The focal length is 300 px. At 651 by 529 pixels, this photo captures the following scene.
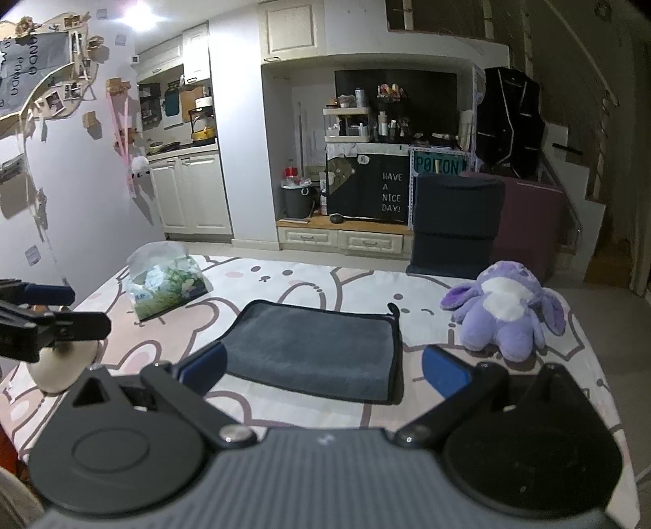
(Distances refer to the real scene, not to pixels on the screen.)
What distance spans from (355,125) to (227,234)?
1.452 m

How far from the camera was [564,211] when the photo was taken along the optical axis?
1.639 metres

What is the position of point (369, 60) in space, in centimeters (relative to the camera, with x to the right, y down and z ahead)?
(30.8, -151.2, 170.7)

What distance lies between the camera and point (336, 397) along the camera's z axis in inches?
16.09

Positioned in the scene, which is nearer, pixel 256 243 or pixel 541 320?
pixel 541 320

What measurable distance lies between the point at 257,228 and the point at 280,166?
548 mm

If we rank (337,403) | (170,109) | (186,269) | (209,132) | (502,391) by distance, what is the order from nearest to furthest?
1. (502,391)
2. (337,403)
3. (186,269)
4. (209,132)
5. (170,109)

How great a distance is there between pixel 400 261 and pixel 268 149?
4.275ft

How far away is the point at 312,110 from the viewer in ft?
7.430

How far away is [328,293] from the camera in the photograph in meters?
0.630

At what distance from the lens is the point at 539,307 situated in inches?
18.38

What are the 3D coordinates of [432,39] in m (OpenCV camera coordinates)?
(0.657, -1.461, 1.352)

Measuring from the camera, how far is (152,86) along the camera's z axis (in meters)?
2.342

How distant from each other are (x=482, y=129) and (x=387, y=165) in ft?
2.348

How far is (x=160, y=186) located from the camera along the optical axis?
251.3 cm

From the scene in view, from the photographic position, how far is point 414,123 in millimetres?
2004

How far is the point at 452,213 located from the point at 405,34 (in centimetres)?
126.4

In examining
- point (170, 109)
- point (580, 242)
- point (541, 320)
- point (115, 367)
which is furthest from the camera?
point (170, 109)

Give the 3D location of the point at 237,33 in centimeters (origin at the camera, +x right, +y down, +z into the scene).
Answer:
(-64.1, -176.1, 160.4)

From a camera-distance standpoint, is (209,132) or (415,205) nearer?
(415,205)

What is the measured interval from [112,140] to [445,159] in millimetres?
1909

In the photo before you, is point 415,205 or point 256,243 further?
point 256,243

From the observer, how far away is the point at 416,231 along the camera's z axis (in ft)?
4.014
